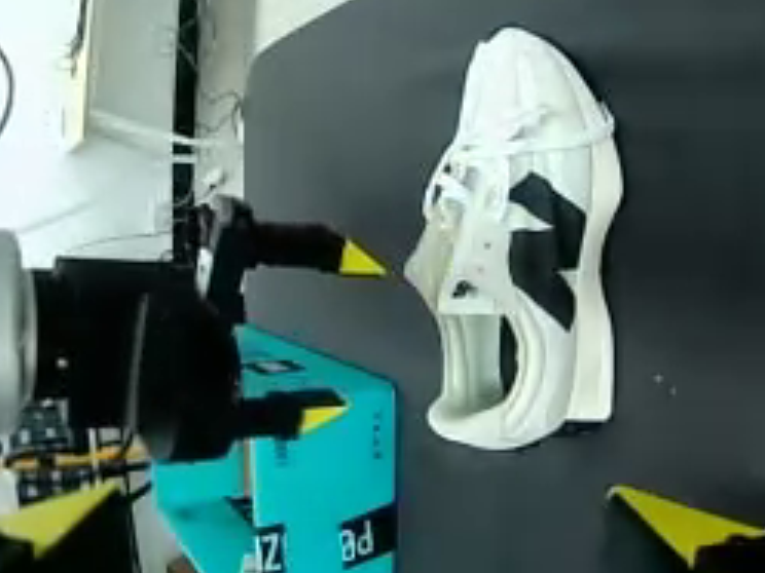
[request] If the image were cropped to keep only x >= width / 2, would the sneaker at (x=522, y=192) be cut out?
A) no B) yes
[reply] A
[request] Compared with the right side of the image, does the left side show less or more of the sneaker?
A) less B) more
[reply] A
